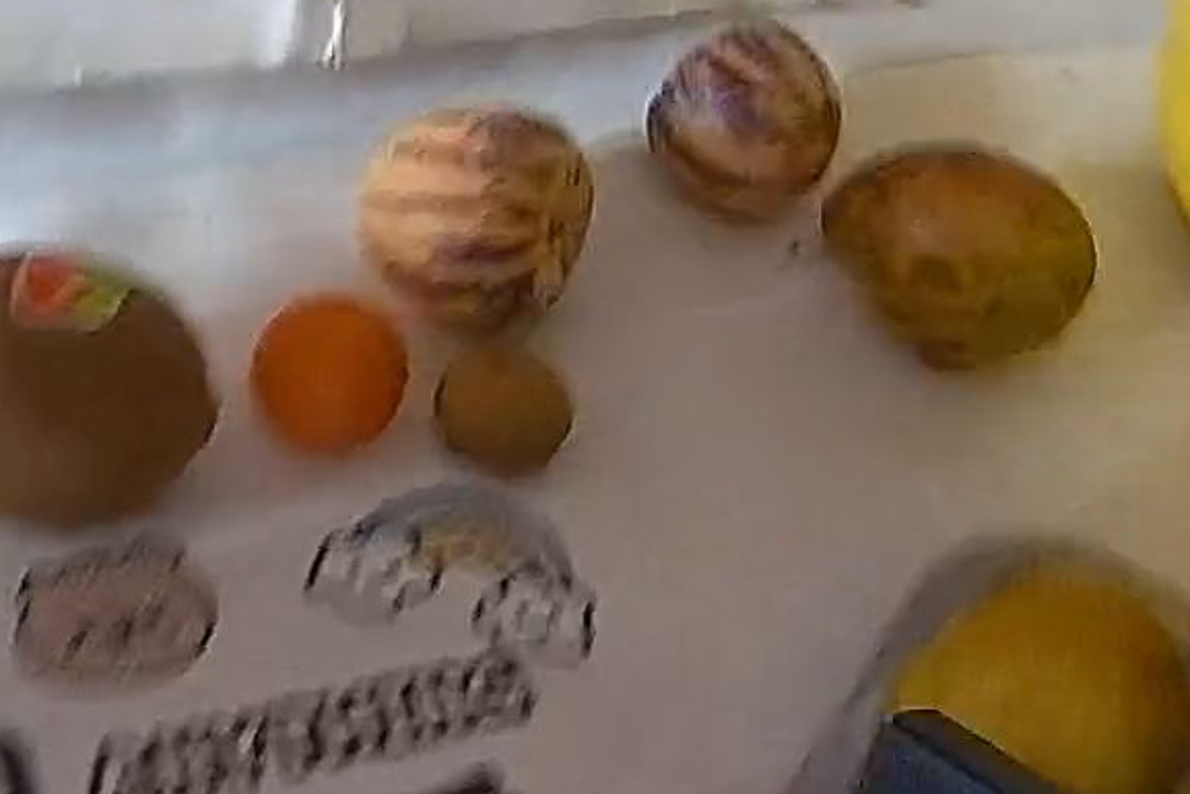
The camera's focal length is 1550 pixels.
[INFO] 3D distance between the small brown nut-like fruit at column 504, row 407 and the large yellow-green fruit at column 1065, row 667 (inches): 5.1
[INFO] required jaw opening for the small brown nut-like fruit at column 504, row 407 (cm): 2.9
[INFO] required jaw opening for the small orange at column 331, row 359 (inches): 1.3
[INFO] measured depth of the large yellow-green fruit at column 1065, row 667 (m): 0.247
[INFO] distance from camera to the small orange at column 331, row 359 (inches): 12.7
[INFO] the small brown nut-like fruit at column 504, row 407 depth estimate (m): 0.325
